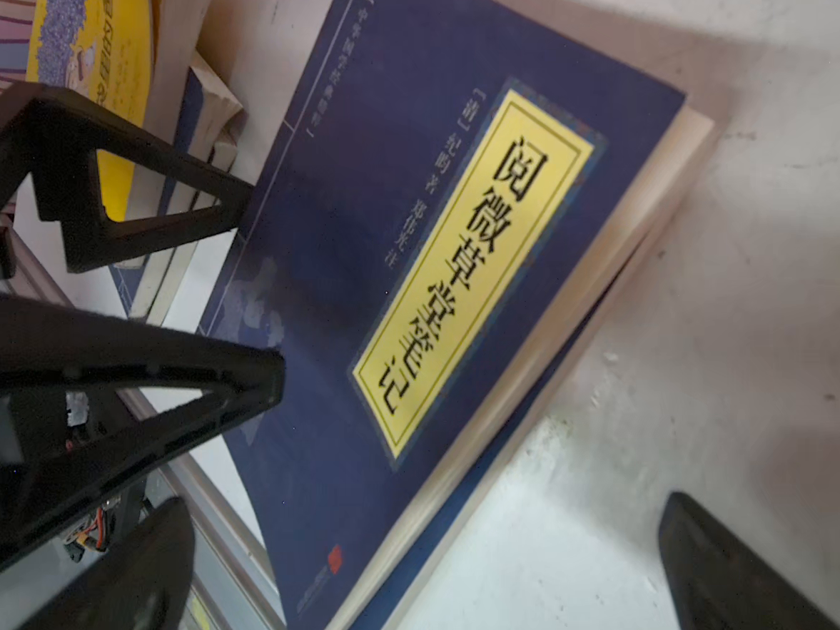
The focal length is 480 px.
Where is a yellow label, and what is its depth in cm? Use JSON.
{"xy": [532, 155], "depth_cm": 11.6}
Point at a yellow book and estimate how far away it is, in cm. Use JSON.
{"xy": [93, 4], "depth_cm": 26.2}
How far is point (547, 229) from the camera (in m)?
0.112
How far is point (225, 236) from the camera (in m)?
0.238
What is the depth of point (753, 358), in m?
0.108
